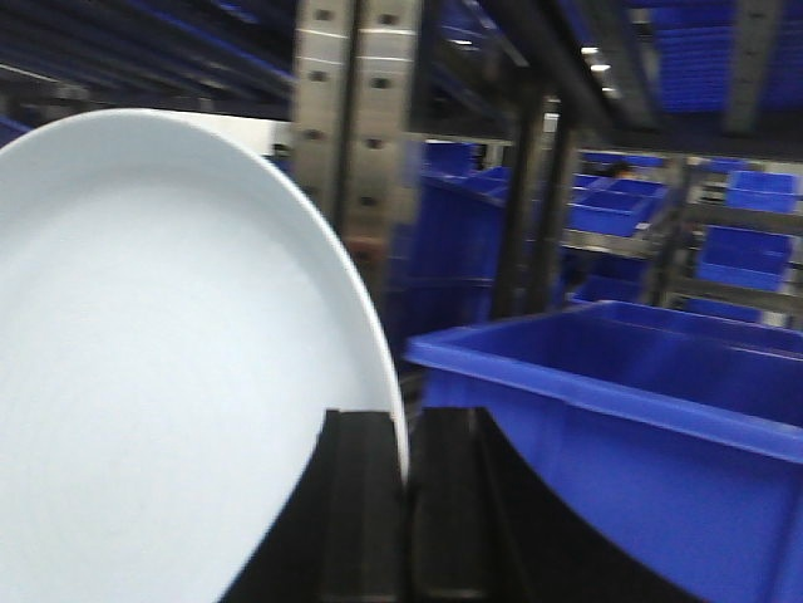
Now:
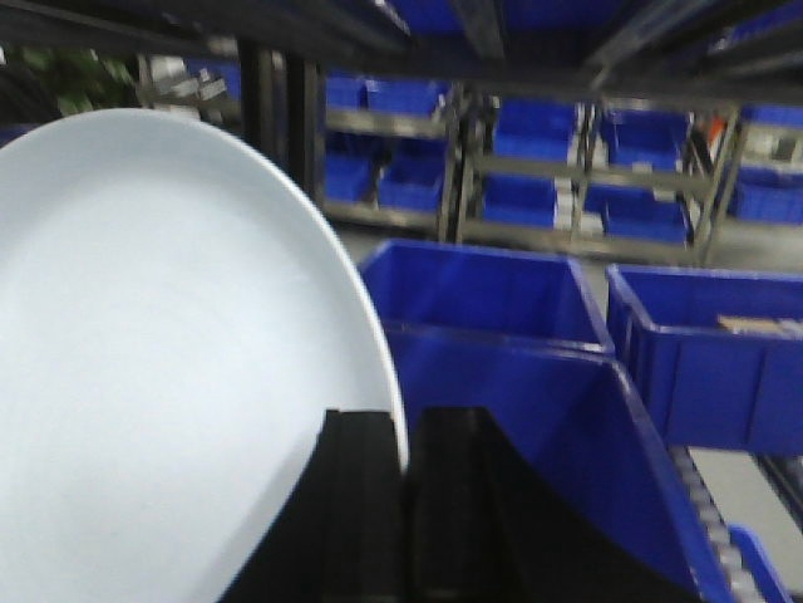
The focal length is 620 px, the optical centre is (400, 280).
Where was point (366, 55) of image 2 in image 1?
[617, 135]
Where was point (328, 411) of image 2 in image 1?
on the gripper
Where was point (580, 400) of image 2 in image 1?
out of view
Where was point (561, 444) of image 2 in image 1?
out of view
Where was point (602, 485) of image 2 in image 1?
out of view
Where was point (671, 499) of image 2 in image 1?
out of view
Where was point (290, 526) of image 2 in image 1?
on the gripper
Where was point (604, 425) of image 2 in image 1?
out of view
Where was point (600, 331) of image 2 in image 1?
out of view
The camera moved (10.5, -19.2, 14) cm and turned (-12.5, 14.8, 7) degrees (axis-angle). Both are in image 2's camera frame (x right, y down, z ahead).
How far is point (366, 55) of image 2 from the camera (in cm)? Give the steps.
Same point in image 1: (617, 135)
Lens distortion: small
Corrected for the turn = (617, 135) rotated by (12.5, -14.8, -7) degrees = (431, -23)
Parallax in y = -23 - 55 = -78 px
Pixels from centre = -23 - 280 = -303 px
Depth = (focal length × move down - pixels from centre × move ahead) / parallax = (620 × (-19.2) - (-303) × 14) / (-78) = (-11904 - (-4242)) / (-78) = -7662 / (-78) = 98.2 cm
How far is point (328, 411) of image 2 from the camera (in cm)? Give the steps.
Same point in image 1: it moves with the camera, so can't triangulate
Depth ≈ 11.6 cm
